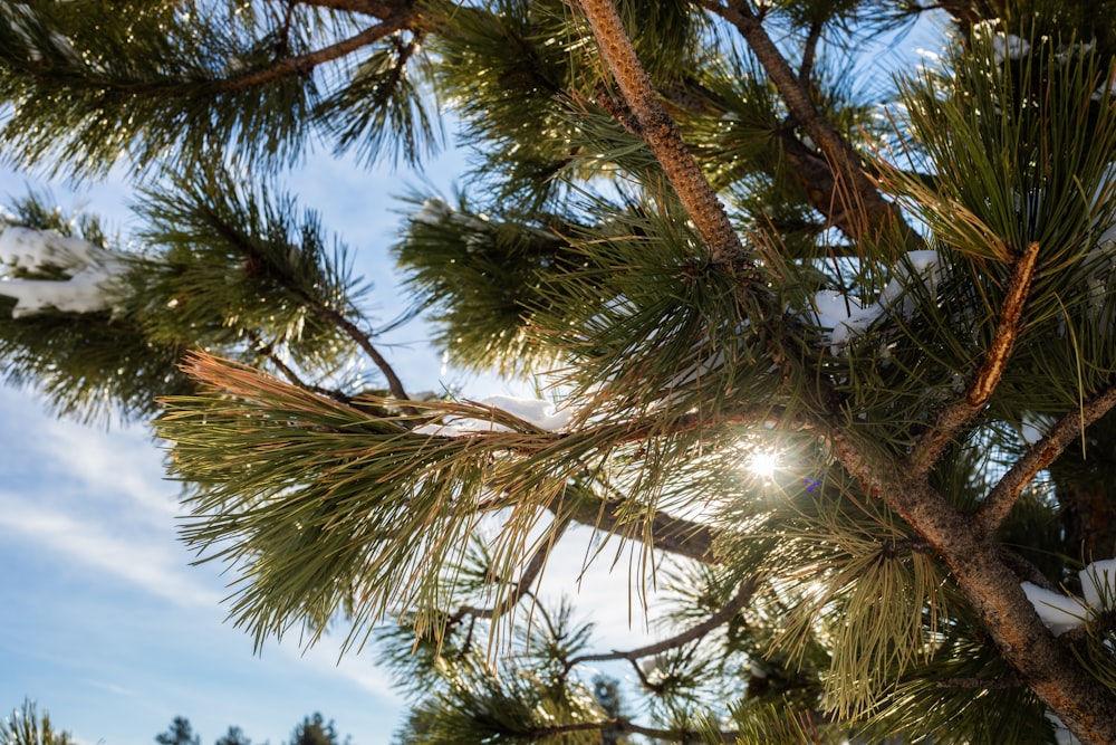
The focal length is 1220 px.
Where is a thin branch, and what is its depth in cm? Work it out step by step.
Position in the image: (984, 372)
Edges: (920, 477), (1038, 245)
Size in the image = √((1038 − 920)² + (477 − 245)²) = 260 px
True size ≈ 19.7 cm
Depth = focal length × true size ÷ size in the image = 1220 × 19.7 ÷ 260 = 92.4 cm
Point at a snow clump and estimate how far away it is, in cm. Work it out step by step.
Position in the image: (504, 406)
Edges: (414, 430), (571, 409)
Size in the image = √((571 − 414)² + (430 − 409)²) = 158 px
True size ≈ 13.2 cm
Depth = focal length × true size ÷ size in the image = 1220 × 13.2 ÷ 158 = 101.9 cm
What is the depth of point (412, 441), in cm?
96.8
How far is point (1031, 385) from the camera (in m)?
1.051
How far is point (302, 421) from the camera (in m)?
0.956
